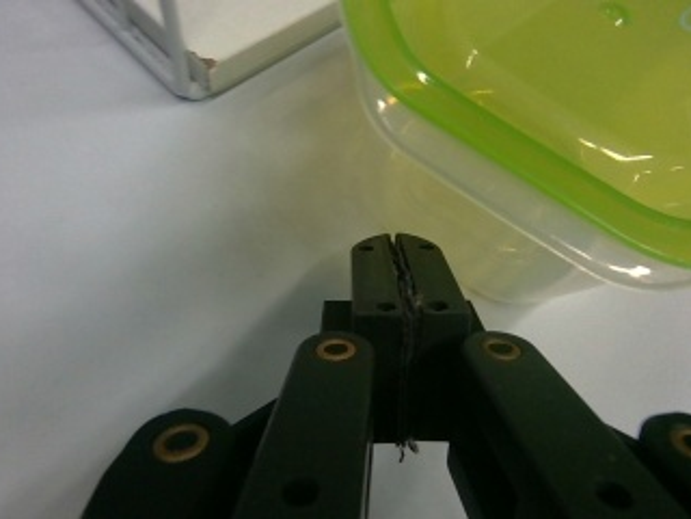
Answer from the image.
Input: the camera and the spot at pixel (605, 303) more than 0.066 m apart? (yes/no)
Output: yes
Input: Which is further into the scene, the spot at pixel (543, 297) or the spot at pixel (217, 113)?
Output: That's the spot at pixel (217, 113).
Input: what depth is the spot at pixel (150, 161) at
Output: Close to 0.128 m.
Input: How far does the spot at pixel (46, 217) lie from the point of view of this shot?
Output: The depth is 0.117 m.
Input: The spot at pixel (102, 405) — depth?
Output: 0.101 m from the camera.
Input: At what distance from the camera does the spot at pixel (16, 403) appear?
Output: 0.099 m or so.
